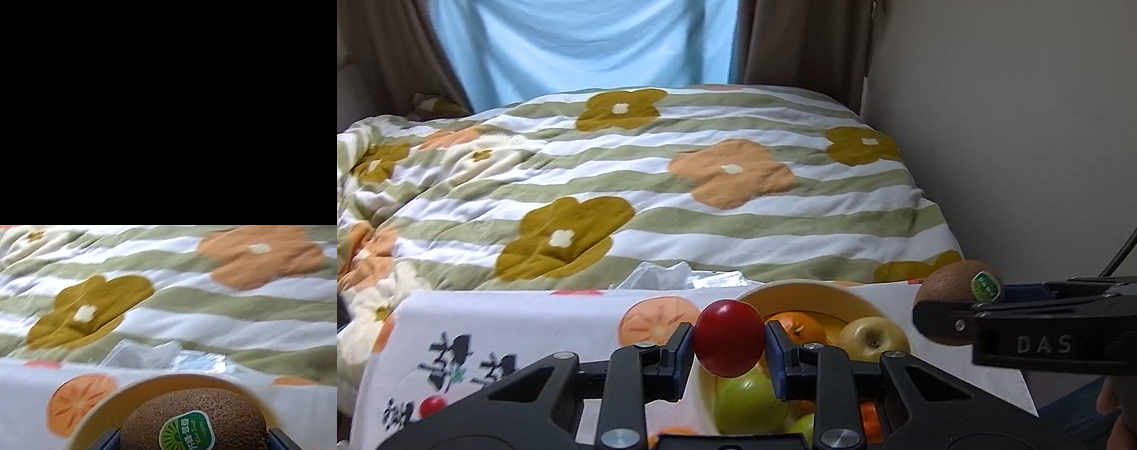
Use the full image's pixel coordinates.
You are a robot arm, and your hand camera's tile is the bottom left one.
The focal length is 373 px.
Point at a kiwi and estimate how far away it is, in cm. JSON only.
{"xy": [193, 446], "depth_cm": 11.5}
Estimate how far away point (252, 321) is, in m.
0.674
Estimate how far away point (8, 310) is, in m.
0.885
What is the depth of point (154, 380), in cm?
34.2
